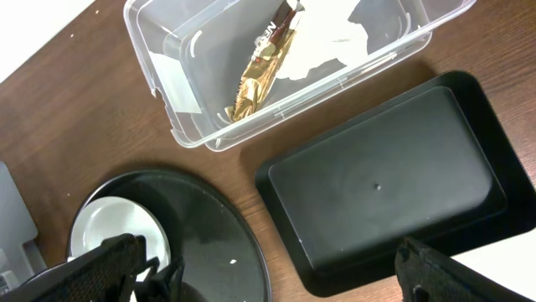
lateral correction for the shallow black rectangular tray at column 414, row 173 (centimeters; count left as positive) ... -18
camera-to-shallow black rectangular tray distance (centimeters) ... 33
